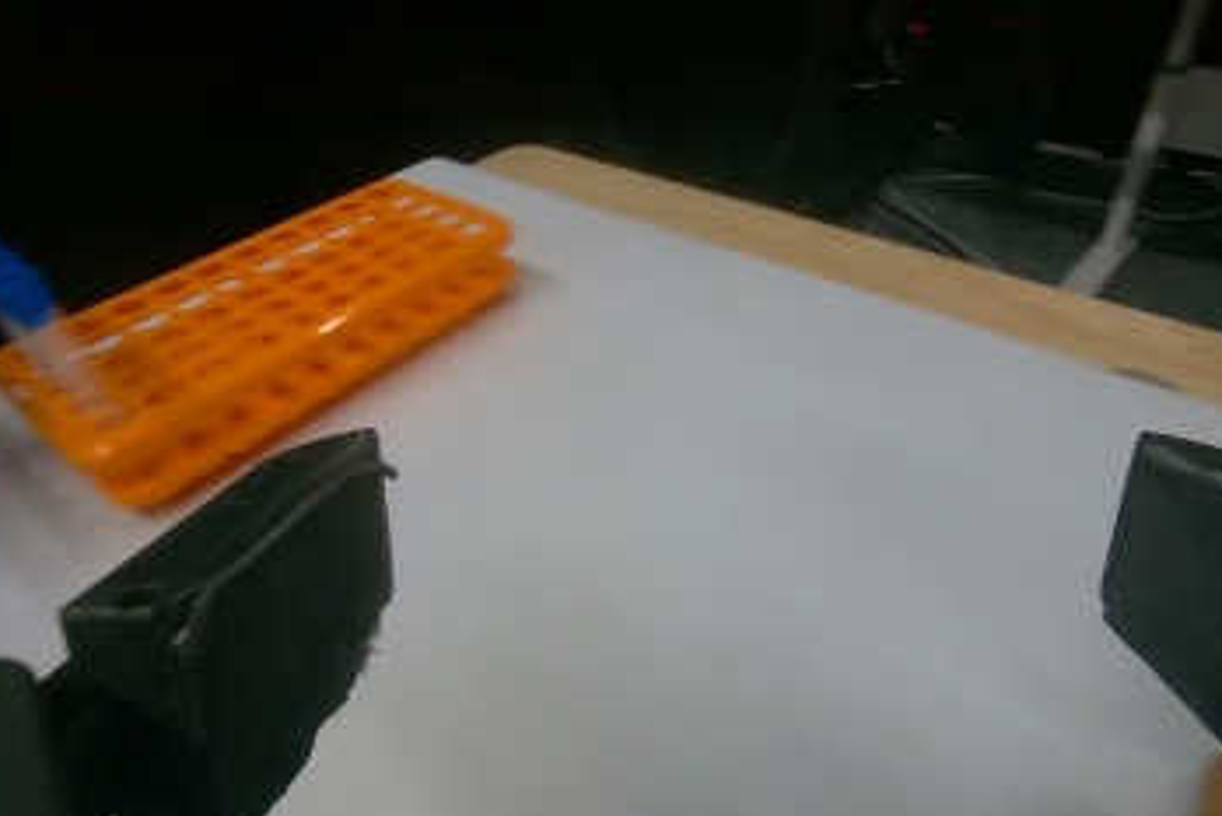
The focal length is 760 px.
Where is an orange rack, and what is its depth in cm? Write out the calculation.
Pixel: (232, 344)
Opposite edges: (52, 440), (504, 225)
Span in pixels = √((504 − 52)² + (440 − 225)²) = 501 px
True span ≈ 23.6 cm
Depth = focal length × true span / span in pixels = 760 × 23.6 / 501 = 35.8 cm
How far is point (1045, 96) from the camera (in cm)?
147.9
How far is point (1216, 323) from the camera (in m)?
1.419
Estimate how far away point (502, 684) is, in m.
0.271
